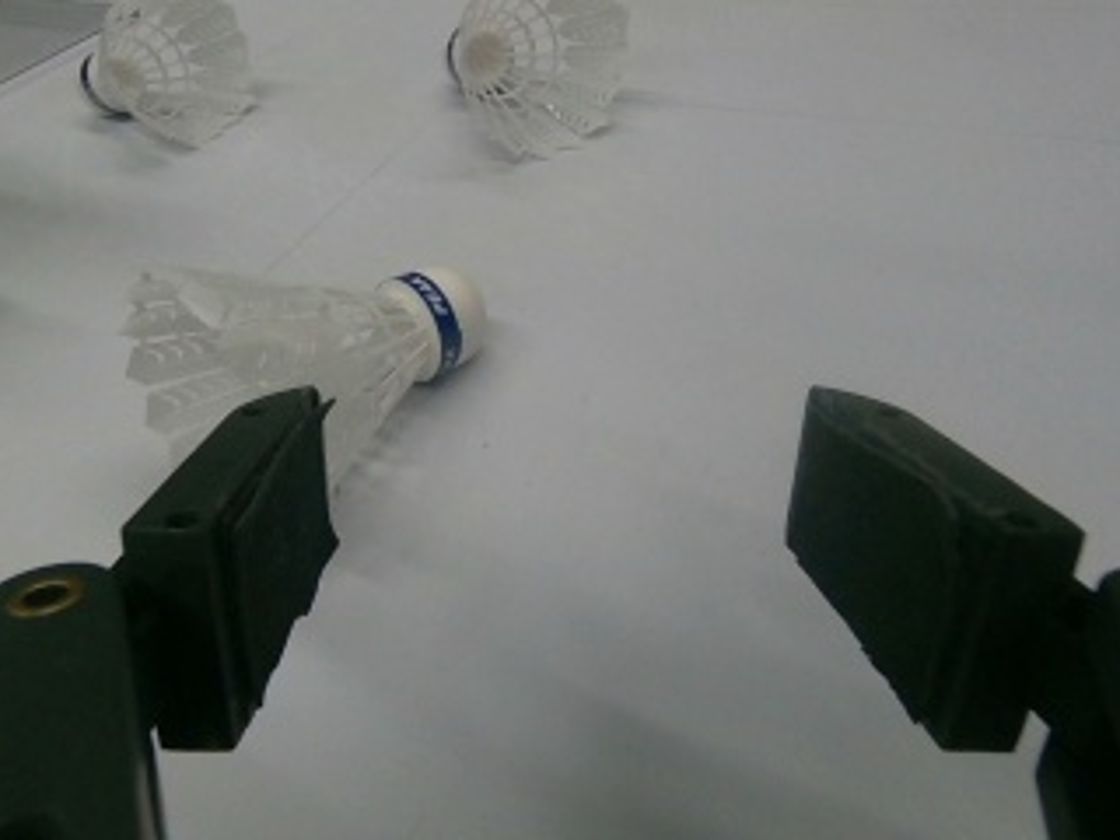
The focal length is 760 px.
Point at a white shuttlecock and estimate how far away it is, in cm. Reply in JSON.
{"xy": [533, 47], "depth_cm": 26.6}
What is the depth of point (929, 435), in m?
0.082
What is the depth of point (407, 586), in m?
0.152
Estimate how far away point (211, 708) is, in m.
0.070
